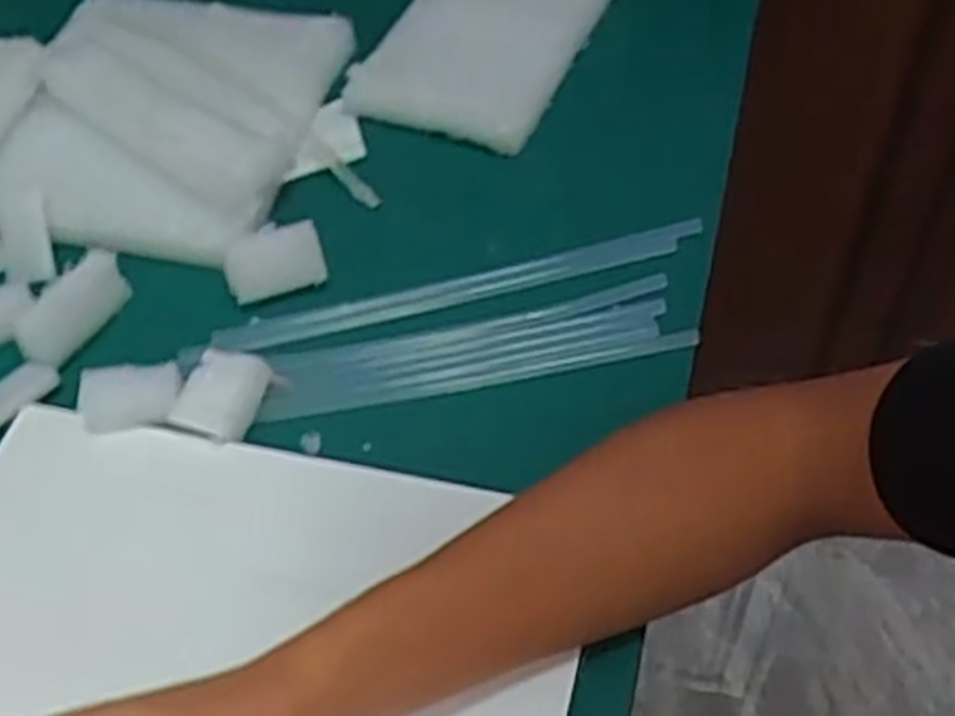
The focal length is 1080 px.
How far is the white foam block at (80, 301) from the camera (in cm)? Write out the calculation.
Edge pixels: (22, 355), (118, 267)
Real size ≈ 6.9 cm
Apparent size = sqrt((118 - 22)^2 + (355 - 267)^2) = 130 px
Depth = focal length * real size / apparent size = 1080 * 6.9 / 130 = 57.3 cm
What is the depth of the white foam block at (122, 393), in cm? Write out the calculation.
Edge pixels: (77, 401), (180, 389)
Real size ≈ 5.1 cm
Apparent size = sqrt((180 - 77)^2 + (401 - 389)^2) = 104 px
Depth = focal length * real size / apparent size = 1080 * 5.1 / 104 = 53.0 cm
